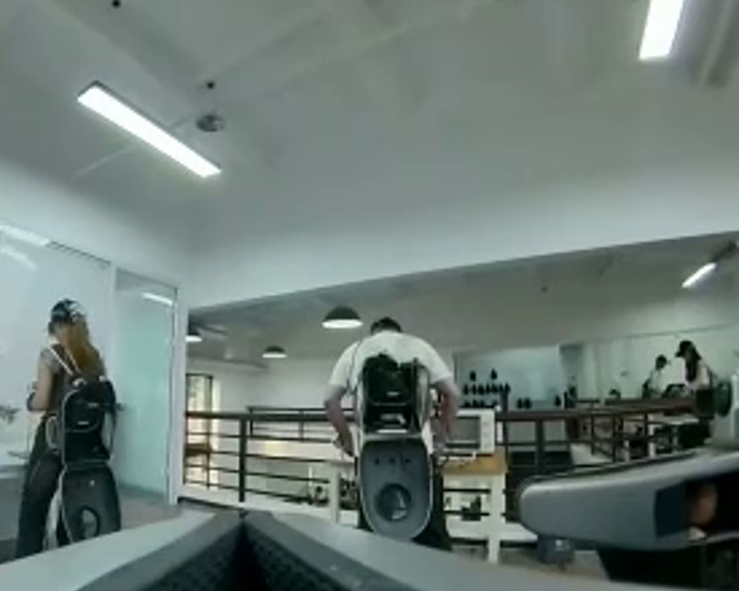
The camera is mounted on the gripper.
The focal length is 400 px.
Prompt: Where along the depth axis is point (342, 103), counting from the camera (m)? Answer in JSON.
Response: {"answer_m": 3.52}

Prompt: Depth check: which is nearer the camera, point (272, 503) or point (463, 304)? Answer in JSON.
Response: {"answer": "point (272, 503)"}

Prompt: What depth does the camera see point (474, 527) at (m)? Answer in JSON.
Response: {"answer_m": 2.79}

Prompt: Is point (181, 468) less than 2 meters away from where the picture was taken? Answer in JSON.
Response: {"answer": false}

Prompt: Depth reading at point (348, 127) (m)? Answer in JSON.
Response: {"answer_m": 3.83}

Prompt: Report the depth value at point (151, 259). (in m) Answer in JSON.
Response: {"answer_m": 3.62}

